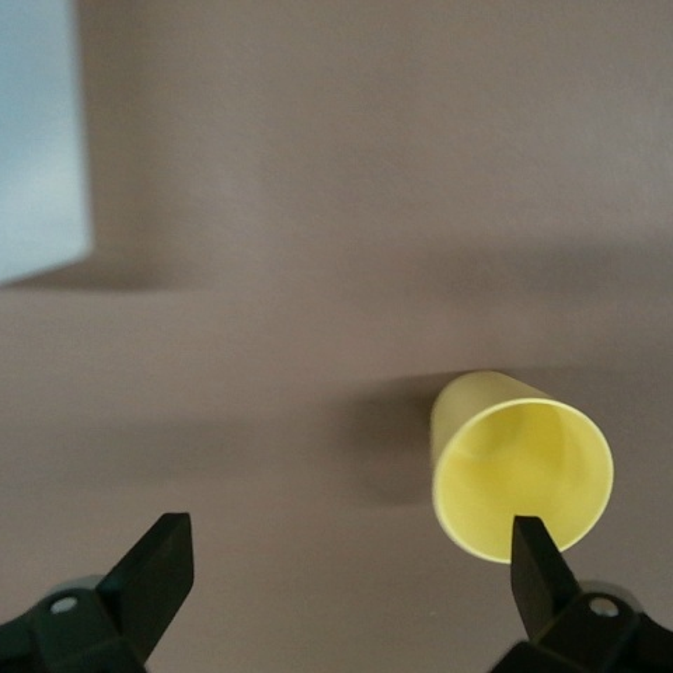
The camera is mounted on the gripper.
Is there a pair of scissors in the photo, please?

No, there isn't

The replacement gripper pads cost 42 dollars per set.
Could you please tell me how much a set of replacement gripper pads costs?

42 dollars

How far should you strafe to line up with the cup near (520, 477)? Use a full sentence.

The lateral offset of the cup near (520, 477) from the gripper fingertips is 80 mm right.

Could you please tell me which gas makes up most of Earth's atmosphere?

Nitrogen

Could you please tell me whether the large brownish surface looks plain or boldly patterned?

Plain, with soft shadows

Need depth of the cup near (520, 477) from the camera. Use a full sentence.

The camera depth at the cup near (520, 477) is 280 mm.

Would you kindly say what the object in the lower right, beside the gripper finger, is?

It is a yellow cup.

